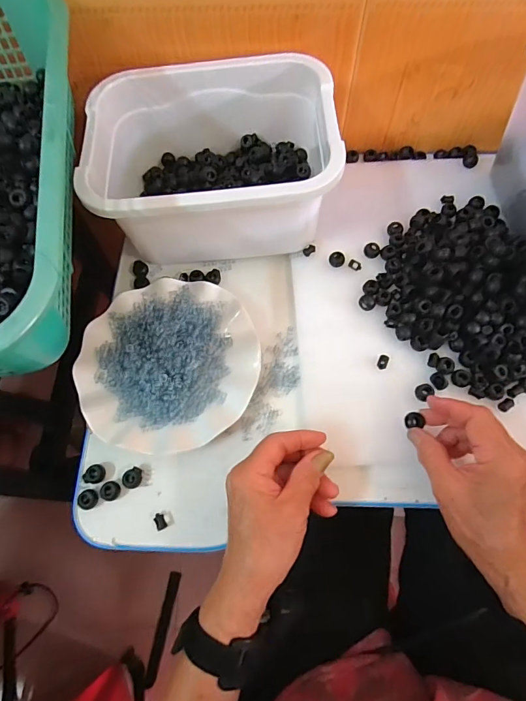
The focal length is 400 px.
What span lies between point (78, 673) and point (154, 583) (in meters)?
0.242

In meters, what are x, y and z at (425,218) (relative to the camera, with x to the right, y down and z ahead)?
(0.190, -0.154, 0.470)

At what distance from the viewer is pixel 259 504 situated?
0.976 ft

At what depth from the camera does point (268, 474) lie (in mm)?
312

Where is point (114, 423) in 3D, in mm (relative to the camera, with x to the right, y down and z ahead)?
(-144, 71, 390)

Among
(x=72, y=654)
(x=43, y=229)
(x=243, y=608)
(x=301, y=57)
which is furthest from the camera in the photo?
(x=72, y=654)

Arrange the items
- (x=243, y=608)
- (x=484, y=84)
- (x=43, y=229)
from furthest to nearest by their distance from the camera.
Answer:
(x=484, y=84)
(x=243, y=608)
(x=43, y=229)

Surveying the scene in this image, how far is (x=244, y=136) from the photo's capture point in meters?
0.486

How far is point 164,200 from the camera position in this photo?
35.7 centimetres

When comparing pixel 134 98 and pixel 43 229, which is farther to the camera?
pixel 134 98

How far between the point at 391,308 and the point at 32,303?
1.108 ft

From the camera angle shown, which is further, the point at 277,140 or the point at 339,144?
the point at 277,140

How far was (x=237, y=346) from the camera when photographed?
16.55 inches

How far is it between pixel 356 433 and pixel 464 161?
1.266ft

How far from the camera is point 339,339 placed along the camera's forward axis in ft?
1.396

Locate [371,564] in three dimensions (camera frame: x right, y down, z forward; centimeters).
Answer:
(12.7, 25.0, 46.8)

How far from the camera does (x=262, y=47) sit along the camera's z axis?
42.4 cm

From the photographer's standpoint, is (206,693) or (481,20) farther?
(481,20)

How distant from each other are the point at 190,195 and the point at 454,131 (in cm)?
37.7

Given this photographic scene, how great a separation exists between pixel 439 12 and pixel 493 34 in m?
0.065

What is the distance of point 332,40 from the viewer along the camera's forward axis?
0.418 meters

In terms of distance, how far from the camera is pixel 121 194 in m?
0.498

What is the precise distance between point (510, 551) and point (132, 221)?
43.5cm
